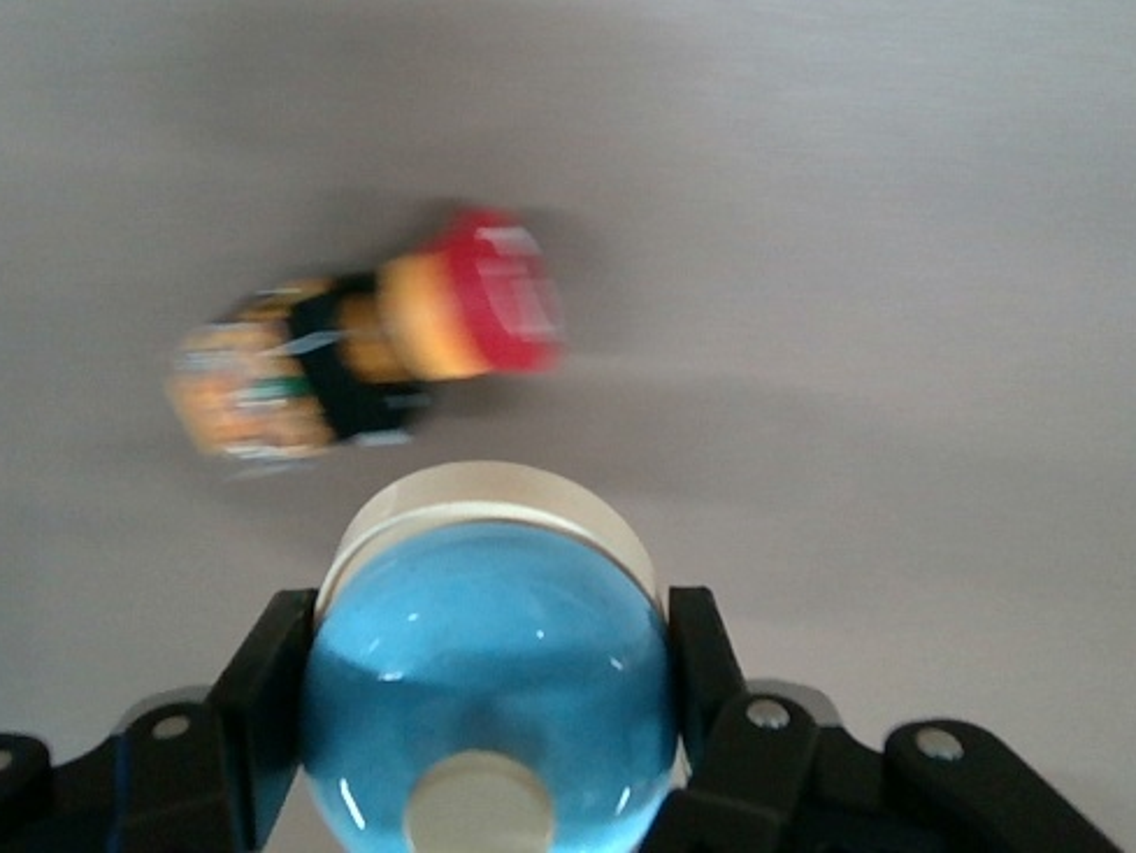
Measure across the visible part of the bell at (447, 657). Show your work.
Actual span ~ 5.2 cm
Edges: (310, 657), (670, 657)
Apparent span = 670 - 310 = 360 px
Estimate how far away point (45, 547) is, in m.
0.241
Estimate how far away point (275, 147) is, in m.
0.208
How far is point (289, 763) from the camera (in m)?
0.134
